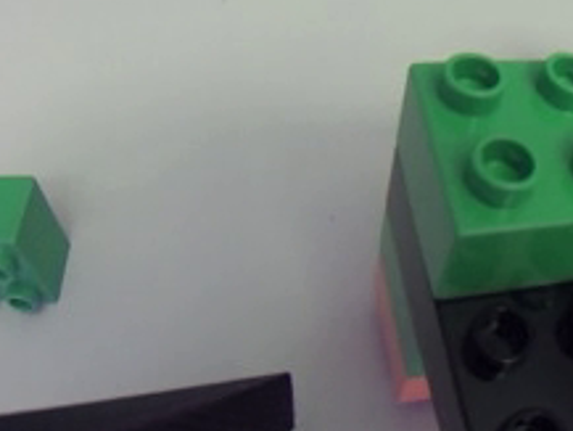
When the surface at (275,75) and the black brick at (550,397) are compared by camera distance, the farther is the surface at (275,75).
The estimated depth of the surface at (563,397) from the camera is 7.9 cm.
The camera sees the surface at (423,326) at a depth of 9.4 cm.
Seen from the camera, the surface at (397,112) lies at a depth of 19.5 cm.
